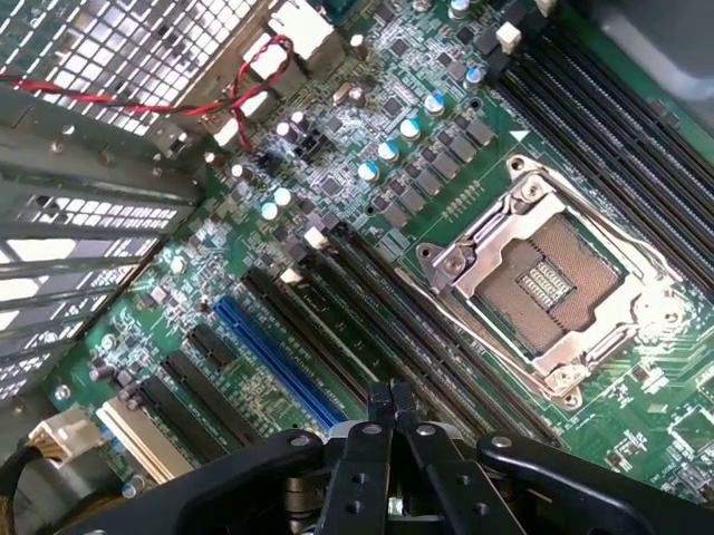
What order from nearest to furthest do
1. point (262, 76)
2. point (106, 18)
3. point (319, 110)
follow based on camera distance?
point (106, 18) < point (262, 76) < point (319, 110)

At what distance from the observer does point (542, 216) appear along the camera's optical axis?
18.5cm

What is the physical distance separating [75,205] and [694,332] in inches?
9.80

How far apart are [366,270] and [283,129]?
74 millimetres

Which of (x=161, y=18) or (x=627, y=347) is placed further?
(x=627, y=347)

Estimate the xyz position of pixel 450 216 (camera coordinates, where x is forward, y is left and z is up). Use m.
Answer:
(0.200, -0.043, 0.025)

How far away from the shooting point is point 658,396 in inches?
7.52

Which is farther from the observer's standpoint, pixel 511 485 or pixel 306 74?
pixel 306 74

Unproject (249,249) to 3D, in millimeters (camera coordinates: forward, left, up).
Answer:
(217, 53, 12)

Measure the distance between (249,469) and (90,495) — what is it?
19.2cm

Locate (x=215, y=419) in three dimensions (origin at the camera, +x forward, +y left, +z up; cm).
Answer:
(21.4, 6.9, -7.2)

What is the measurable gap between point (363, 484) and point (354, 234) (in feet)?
0.428

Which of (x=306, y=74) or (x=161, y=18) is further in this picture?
(x=306, y=74)

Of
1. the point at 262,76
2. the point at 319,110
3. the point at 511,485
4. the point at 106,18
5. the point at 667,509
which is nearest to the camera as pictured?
the point at 667,509

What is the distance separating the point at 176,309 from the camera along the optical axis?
0.225 metres

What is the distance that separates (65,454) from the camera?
8.39 inches

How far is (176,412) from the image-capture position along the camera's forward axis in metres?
0.222

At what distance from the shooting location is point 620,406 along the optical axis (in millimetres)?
194

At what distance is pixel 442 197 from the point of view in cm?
20.0

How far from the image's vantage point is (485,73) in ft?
0.615

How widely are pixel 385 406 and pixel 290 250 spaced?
8.8cm

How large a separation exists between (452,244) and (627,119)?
9.0cm

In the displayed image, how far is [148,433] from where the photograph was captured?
0.732ft
